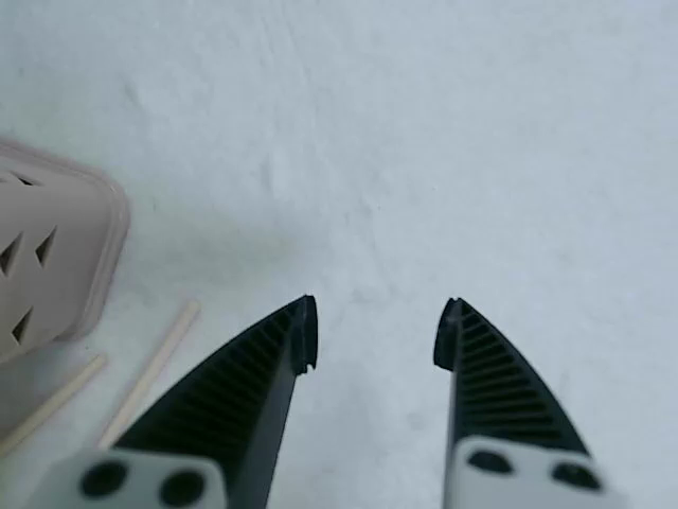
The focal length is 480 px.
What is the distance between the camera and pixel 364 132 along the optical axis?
0.635ft

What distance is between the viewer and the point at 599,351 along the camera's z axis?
0.199m

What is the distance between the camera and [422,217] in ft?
0.643

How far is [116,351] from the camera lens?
20.3 centimetres

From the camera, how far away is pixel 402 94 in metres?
0.192

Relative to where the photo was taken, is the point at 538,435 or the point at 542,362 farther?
the point at 542,362

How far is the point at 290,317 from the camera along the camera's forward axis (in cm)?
12.6

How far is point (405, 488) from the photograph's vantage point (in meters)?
0.206

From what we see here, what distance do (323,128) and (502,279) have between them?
0.315ft

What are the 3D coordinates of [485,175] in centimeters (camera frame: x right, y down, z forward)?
(5.5, -3.2, 19.4)

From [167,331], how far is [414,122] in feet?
0.441

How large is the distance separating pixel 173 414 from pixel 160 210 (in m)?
0.127

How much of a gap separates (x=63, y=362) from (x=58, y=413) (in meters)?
0.023

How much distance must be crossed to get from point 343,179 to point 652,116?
0.125m

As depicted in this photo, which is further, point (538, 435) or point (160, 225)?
point (160, 225)

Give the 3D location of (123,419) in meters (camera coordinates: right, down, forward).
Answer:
(-0.097, 0.071, 0.207)

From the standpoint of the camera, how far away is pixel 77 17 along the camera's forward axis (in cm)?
19.2

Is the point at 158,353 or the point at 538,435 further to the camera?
the point at 158,353

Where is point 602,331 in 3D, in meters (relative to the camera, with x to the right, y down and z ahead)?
(0.105, 0.032, 0.198)

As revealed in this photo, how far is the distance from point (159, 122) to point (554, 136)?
16.0 cm

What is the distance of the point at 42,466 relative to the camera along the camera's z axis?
208mm
